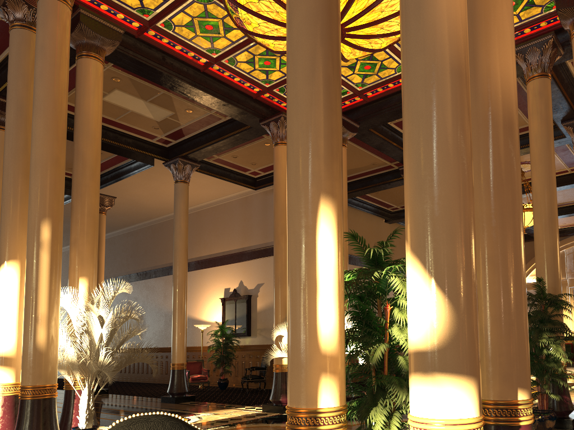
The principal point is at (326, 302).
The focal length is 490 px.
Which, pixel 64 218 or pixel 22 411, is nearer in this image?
pixel 22 411

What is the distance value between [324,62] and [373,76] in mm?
6637

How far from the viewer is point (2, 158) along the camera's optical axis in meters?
8.88

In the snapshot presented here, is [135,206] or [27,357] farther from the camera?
[135,206]

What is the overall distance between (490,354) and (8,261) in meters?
5.67

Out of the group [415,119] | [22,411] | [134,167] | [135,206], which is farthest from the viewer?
[135,206]

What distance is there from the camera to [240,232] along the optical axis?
51.9 feet

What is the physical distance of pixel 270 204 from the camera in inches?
592

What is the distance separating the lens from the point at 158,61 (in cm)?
804

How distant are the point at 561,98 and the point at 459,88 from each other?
8461 millimetres

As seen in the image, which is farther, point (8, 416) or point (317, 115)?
point (8, 416)

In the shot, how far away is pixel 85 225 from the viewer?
6.56 meters

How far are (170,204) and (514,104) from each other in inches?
614

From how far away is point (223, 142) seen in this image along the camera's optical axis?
1101 cm

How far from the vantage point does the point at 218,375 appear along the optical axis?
16040mm

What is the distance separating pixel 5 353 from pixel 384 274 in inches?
193

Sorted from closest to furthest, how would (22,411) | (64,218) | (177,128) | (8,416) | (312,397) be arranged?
(312,397), (22,411), (8,416), (177,128), (64,218)

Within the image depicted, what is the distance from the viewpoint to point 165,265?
60.2 ft

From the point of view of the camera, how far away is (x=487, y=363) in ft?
9.74

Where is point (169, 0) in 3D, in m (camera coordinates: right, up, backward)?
(-2.27, 4.26, -6.88)

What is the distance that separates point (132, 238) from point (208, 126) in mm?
10583

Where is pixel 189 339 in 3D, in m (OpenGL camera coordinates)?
(-4.75, -1.33, -17.12)

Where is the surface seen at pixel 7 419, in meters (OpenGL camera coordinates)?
(-3.69, -1.38, -5.68)
